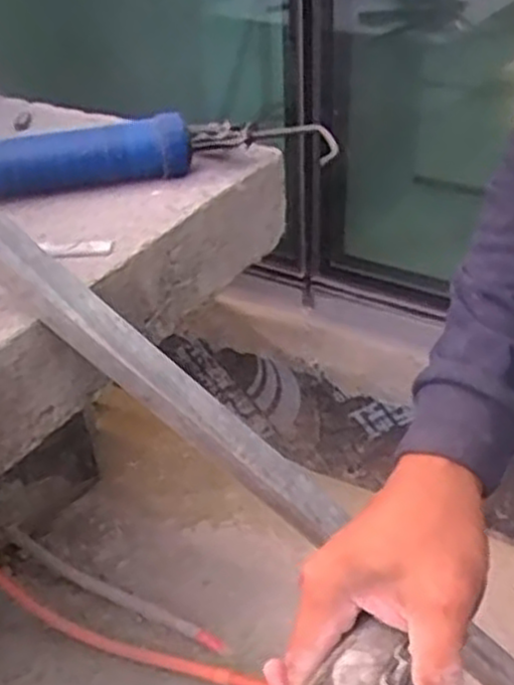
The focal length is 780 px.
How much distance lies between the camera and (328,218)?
48.06 inches

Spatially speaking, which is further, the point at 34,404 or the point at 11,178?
the point at 11,178

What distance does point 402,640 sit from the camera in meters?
0.34

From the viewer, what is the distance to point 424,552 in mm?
340

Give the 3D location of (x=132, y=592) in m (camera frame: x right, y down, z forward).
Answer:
(-0.212, 0.428, 1.282)

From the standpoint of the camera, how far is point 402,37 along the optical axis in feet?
4.15

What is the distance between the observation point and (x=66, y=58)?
1.32 m

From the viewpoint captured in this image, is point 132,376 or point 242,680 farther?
point 242,680

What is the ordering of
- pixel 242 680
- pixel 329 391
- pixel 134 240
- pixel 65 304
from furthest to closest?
1. pixel 329 391
2. pixel 242 680
3. pixel 134 240
4. pixel 65 304

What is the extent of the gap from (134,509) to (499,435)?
3.797ft

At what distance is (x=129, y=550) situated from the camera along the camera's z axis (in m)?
1.36

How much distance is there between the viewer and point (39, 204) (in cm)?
79.9

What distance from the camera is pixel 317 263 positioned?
1.24 m

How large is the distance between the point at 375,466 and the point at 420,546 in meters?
1.07

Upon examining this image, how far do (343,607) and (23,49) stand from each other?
1094 mm

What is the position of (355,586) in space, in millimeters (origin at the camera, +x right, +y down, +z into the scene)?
(45, 112, 343)

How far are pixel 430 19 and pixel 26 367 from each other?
37.71 inches

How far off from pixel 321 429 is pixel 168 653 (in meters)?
0.49

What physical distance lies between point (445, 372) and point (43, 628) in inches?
41.55

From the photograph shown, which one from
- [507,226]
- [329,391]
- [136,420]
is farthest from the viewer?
[136,420]

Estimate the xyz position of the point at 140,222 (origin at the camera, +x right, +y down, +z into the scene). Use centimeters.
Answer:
(-11.1, -11.0, 76.2)

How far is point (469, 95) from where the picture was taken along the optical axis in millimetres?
1440

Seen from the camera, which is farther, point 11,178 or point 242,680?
point 242,680
